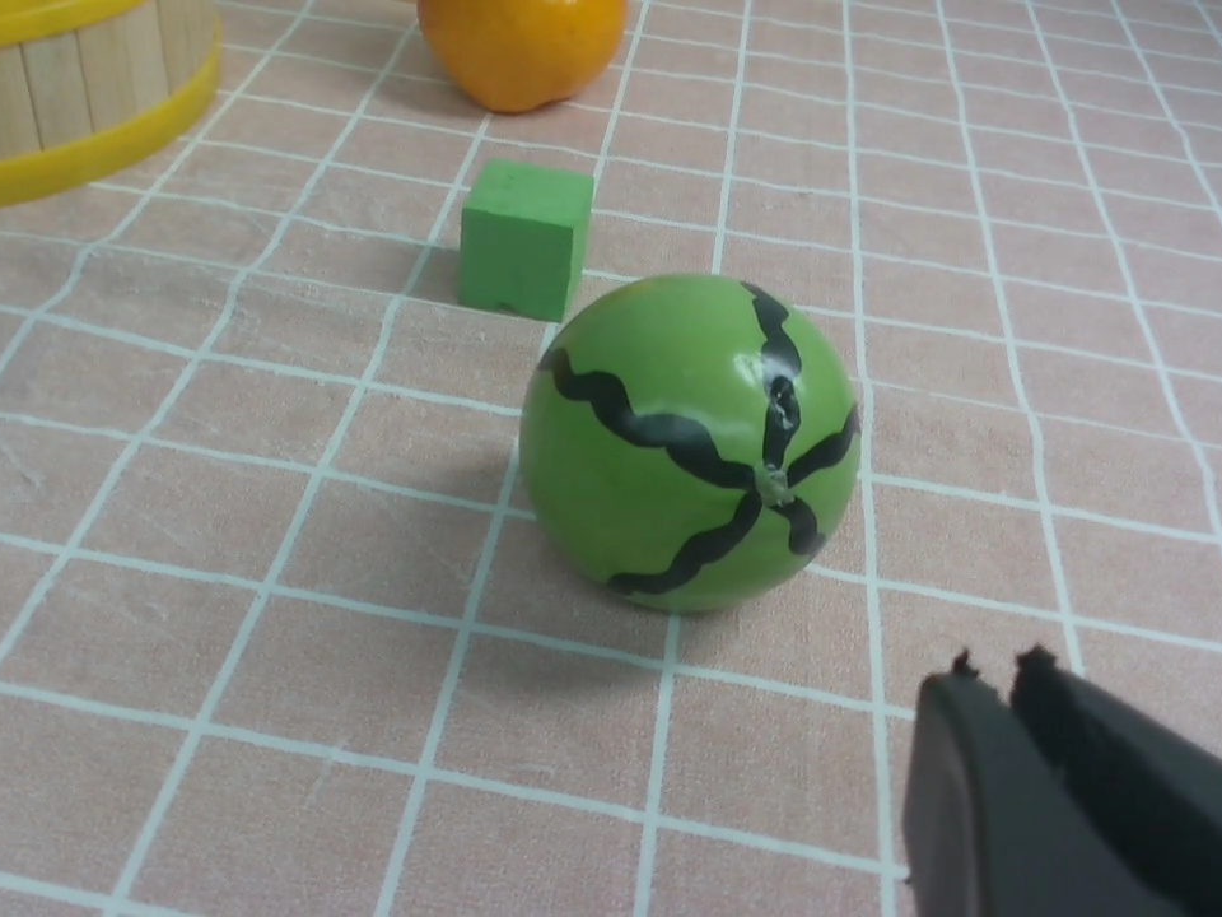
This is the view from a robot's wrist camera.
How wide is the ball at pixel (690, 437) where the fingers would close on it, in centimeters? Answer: Roughly 7.3cm
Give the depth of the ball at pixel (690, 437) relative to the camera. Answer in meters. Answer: Roughly 0.227m
